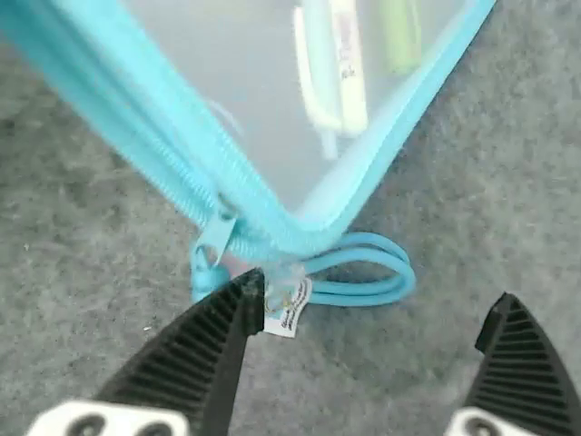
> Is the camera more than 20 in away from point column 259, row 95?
no
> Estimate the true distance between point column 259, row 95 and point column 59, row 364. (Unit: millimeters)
That's roughly 151 mm.
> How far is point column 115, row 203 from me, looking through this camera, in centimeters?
About 18.3 cm.
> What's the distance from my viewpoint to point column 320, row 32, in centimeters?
I'd say 20.5 cm.
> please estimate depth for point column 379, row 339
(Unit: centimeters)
Maybe 21.2 cm.
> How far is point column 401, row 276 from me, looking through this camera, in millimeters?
207 mm or so.
